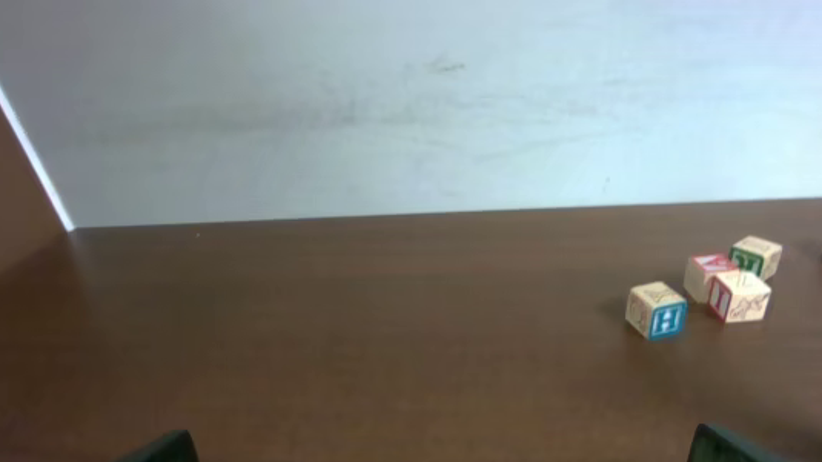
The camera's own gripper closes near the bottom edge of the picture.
Compared with the fingertips, the blue-faced block near (659, 315) sits off to the side by 0.160 m right.
Relative to my fingers, the green-printed block near (753, 260) is on my right.
